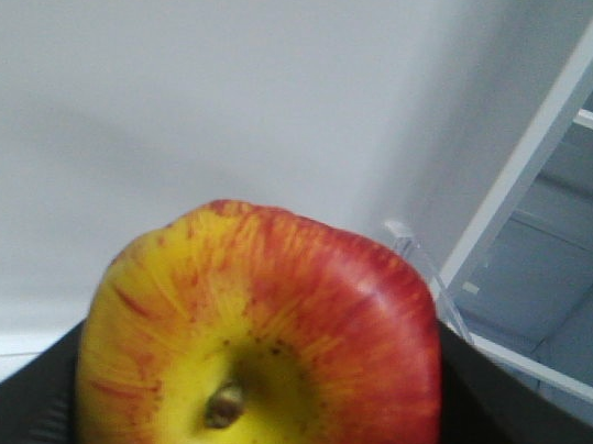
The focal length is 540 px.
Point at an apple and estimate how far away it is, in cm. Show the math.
Position in the image: (260, 356)
Edges: (80, 347), (438, 347)
Span in pixels = 438 - 80 = 358 px
Actual span: about 5.5 cm
Distance = focal length * actual span / span in pixels = 540 * 5.5 / 358 = 8.3 cm
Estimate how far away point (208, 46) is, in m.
0.20
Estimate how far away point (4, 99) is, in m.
0.21
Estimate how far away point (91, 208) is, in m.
0.24
